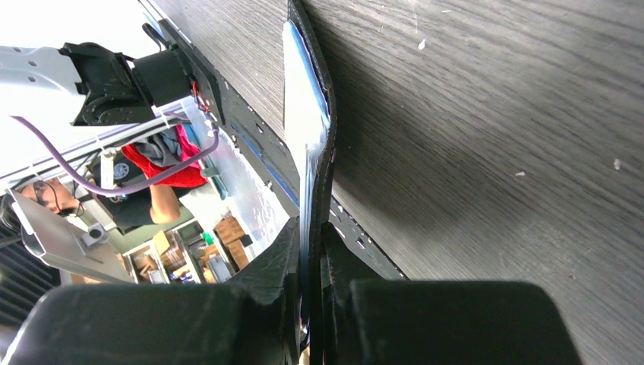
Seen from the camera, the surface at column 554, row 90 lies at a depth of 7.7 centimetres.
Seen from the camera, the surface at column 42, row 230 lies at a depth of 66.7 centimetres.
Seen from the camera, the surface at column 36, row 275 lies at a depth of 370.0 centimetres.
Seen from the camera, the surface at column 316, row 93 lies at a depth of 14.3 centimetres.
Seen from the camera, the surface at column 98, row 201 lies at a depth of 80.5 centimetres.
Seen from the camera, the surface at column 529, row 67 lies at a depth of 7.9 centimetres.
